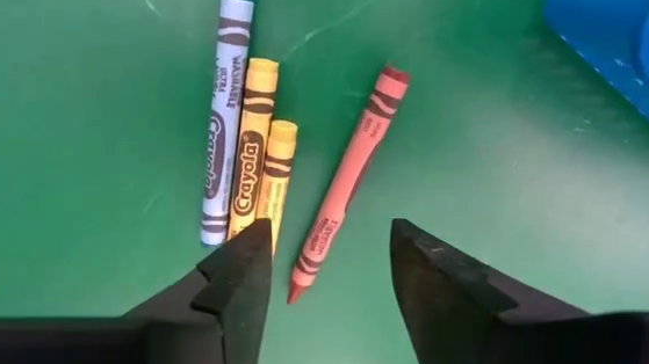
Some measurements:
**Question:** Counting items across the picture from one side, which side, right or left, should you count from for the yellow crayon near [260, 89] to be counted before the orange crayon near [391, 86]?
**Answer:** Left

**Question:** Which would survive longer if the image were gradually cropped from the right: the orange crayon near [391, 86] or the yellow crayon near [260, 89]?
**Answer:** The yellow crayon

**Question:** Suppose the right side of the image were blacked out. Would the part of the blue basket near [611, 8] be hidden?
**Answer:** Yes

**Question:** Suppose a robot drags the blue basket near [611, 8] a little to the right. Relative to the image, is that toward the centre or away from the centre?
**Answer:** Away from the centre

